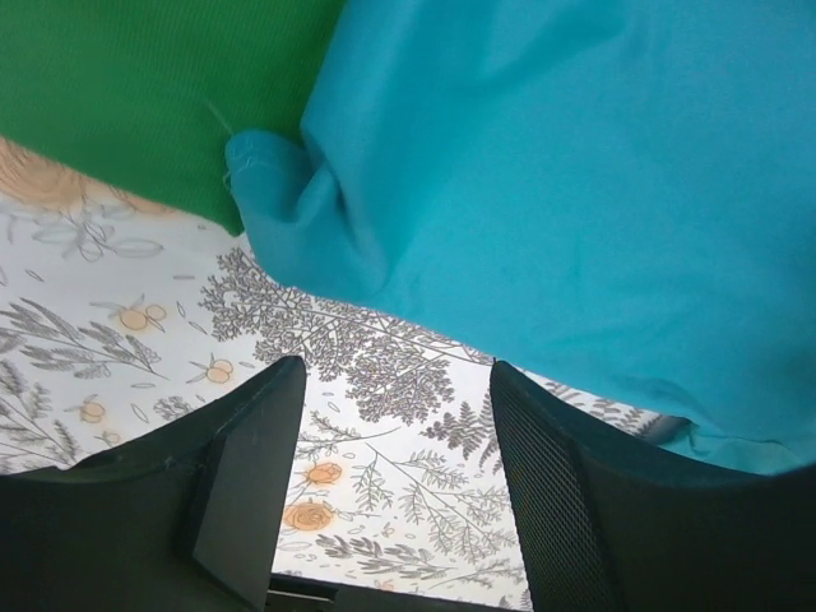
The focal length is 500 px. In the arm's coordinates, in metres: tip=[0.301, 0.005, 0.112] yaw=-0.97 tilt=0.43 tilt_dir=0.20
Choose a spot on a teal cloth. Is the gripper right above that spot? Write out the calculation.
Teal cloth: at (568, 185)
Where the gripper would land: (366, 279)
Gap right in the image ≈ 0.095 m
Gap up in the image ≈ 0.031 m
Image right, in the arm's axes = (cos(yaw), sin(yaw)) = (cos(-0.97), sin(-0.97)) = (0.565, -0.825)
Image up, in the arm's axes = (-sin(yaw), cos(yaw)) = (0.825, 0.565)
Move = gap right × image right + gap up × image up = 0.095 × (0.565, -0.825) + 0.031 × (0.825, 0.565) = (0.079, -0.061) m
Goal = tip + move = (0.301, 0.005) + (0.079, -0.061) = (0.380, -0.056) m
Length of the move = √(0.079² + (-0.061)²) = 0.100 m
Lined up (within 0.02 m)? 0.100 ≥ 0.02, so no
